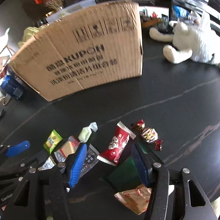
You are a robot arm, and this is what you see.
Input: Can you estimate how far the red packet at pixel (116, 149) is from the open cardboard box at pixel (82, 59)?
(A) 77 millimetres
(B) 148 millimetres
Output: (B) 148 millimetres
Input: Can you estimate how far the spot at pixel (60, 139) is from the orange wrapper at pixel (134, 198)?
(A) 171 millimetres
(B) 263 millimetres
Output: (A) 171 millimetres
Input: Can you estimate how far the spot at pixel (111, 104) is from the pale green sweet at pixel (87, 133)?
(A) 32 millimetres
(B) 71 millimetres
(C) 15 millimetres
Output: (B) 71 millimetres
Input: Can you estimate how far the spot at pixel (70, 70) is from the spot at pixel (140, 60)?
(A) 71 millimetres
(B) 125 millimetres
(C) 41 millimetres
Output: (B) 125 millimetres
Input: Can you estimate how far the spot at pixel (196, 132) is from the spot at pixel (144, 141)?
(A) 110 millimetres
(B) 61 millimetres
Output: (A) 110 millimetres
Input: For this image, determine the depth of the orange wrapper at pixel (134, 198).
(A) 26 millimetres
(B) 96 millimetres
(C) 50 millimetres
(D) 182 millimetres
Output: (B) 96 millimetres
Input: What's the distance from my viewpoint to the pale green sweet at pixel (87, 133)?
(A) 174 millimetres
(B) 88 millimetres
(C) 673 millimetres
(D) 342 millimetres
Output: (A) 174 millimetres
